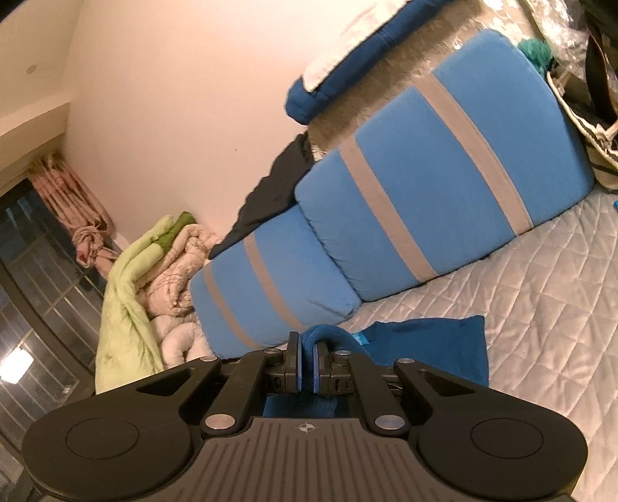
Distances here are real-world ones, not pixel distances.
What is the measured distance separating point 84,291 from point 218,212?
1.254 meters

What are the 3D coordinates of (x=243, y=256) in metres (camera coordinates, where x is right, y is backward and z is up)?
(-0.171, -0.750, 0.032)

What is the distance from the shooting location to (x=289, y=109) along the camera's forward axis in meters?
0.545

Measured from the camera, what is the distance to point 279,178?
689 mm

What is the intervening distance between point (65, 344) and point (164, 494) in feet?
6.495

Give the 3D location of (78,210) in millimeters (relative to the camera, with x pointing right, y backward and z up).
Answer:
(-1367, -1290, 349)

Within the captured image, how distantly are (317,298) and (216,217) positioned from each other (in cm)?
69.0

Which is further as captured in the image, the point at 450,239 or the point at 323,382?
the point at 450,239

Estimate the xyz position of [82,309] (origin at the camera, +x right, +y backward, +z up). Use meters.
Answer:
(-1.484, -1.453, -0.264)

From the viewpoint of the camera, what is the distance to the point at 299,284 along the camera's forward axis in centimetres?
67.9

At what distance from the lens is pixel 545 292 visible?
28.2 centimetres

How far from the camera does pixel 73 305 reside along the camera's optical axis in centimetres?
141.6

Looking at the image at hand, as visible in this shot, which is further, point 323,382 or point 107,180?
point 107,180

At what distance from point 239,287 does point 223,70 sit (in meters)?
0.698

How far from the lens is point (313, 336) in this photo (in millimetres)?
114

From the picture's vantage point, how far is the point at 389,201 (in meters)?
0.488

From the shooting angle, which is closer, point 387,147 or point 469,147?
point 469,147

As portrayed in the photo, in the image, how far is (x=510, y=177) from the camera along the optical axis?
13.75 inches

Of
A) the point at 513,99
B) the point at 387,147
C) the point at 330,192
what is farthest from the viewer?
the point at 330,192

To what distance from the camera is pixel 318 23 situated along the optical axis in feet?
1.850

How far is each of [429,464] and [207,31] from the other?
107.1 centimetres

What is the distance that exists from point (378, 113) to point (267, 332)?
621 millimetres

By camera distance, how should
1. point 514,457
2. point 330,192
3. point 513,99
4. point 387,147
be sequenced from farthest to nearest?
point 330,192, point 387,147, point 513,99, point 514,457
